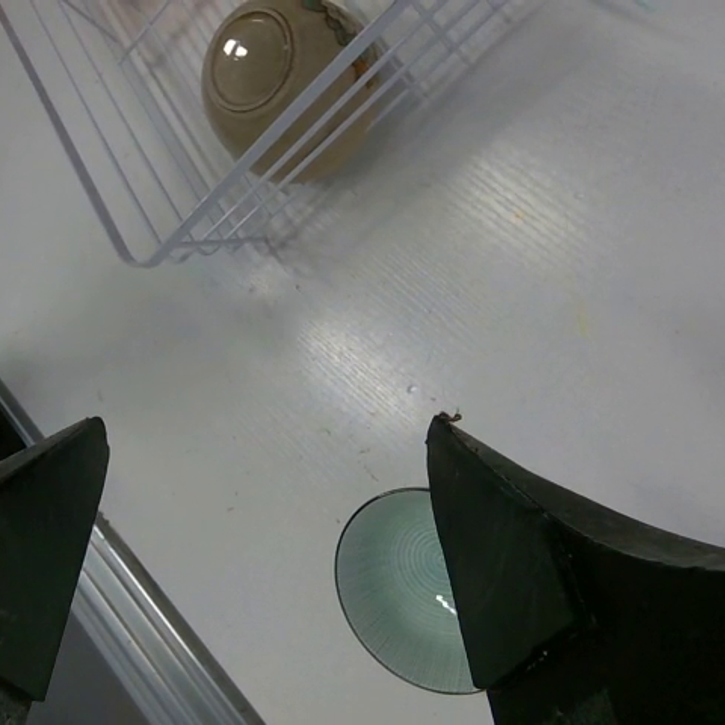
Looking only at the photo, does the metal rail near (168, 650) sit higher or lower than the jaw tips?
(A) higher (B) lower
(B) lower
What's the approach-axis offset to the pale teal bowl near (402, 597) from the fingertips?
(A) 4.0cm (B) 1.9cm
(A) 4.0cm
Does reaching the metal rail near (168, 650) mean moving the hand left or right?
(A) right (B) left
(B) left
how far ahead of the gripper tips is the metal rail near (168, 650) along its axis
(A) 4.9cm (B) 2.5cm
(A) 4.9cm
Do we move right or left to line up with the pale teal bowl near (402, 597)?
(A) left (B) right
(B) right
